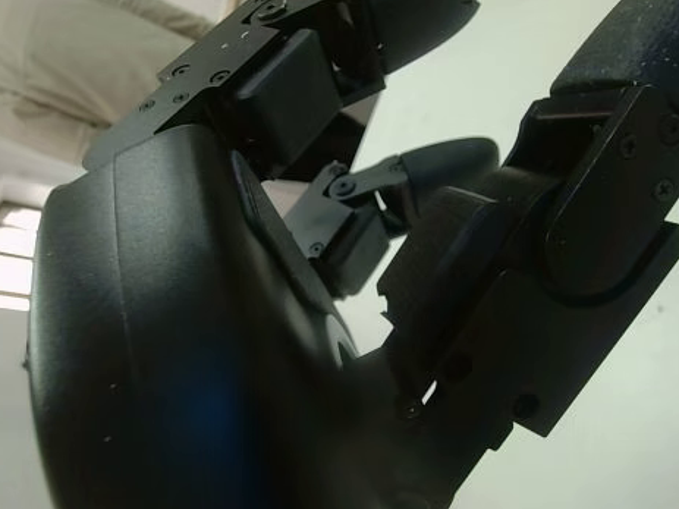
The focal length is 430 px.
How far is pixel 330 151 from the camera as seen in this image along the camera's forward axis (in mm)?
1161

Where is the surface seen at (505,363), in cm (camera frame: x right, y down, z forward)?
(2.5, 1.6, 6.5)

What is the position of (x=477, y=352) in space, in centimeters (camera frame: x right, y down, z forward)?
(2.1, 1.5, 6.4)

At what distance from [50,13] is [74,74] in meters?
0.11

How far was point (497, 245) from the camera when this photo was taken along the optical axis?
63 millimetres

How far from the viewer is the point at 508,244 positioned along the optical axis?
63 mm

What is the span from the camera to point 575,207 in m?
0.06

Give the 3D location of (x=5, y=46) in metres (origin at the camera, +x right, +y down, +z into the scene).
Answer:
(-0.572, -0.357, 0.764)

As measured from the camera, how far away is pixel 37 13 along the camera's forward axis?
0.77 m

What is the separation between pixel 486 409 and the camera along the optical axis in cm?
6.5

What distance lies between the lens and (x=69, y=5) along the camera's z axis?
2.579 ft

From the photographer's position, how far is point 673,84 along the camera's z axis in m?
0.06

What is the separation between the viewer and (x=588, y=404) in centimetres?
22.3
